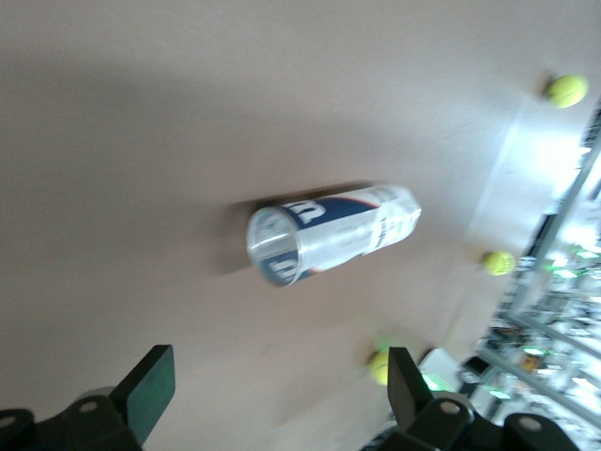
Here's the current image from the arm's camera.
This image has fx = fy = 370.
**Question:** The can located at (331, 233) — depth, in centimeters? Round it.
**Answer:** 34 cm

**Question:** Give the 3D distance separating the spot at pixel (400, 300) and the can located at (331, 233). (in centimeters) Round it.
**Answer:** 43 cm

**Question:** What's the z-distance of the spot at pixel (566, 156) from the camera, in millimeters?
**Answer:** 1267 mm

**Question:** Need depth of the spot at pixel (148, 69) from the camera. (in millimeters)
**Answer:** 239 mm

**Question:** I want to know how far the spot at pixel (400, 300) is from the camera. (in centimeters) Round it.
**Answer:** 71 cm

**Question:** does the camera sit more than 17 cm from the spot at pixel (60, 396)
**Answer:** yes

